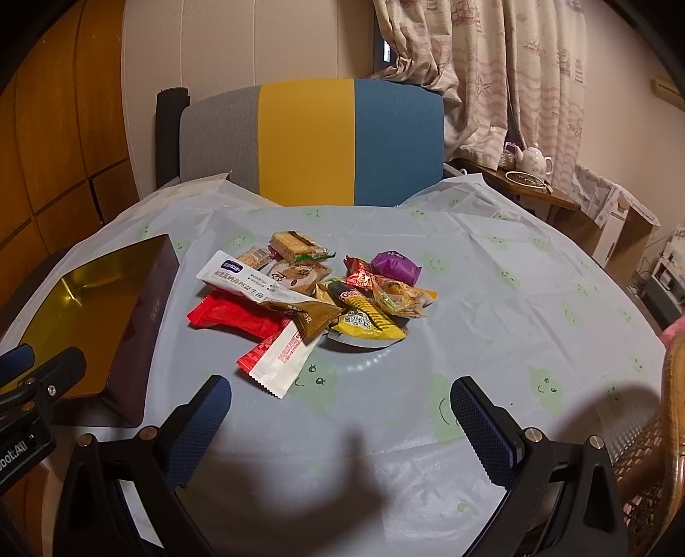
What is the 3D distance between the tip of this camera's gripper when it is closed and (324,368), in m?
0.10

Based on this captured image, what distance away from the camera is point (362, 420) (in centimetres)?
18.9

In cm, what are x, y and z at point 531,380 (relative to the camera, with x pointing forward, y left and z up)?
(20.5, -19.7, -8.3)

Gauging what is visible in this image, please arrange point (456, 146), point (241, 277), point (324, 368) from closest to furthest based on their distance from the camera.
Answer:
point (324, 368) → point (241, 277) → point (456, 146)

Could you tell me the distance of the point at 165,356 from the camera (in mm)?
219

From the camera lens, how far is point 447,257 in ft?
1.23

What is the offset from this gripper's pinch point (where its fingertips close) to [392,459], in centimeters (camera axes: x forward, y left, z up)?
(3.4, -3.8, -8.0)

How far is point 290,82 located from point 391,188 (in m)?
0.62

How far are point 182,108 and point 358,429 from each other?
54.41 inches

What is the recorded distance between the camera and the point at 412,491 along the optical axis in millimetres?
142

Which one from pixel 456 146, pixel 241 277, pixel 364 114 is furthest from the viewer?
pixel 456 146

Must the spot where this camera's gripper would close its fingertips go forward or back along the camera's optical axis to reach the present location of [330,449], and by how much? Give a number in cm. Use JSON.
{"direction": "forward", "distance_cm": 4.1}

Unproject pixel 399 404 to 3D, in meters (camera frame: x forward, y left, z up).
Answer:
(0.199, -0.049, -0.086)

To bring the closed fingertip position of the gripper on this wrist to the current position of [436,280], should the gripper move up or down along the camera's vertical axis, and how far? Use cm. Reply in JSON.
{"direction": "up", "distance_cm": 6.1}

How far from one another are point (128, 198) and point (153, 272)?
4.525 ft

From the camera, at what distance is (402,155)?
89.1cm

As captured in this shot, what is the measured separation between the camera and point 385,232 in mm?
430

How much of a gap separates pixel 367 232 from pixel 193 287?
281 mm

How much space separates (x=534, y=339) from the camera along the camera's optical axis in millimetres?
247

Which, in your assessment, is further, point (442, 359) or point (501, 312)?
point (501, 312)

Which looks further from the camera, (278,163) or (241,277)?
(278,163)

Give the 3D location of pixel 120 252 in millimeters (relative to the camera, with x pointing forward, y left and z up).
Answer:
(310, 354, 76)

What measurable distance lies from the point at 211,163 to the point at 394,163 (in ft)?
2.42

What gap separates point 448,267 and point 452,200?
1.787ft

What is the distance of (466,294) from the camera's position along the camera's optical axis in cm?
30.9

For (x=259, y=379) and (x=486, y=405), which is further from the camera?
(x=259, y=379)

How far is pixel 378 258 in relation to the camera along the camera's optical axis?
0.32 metres
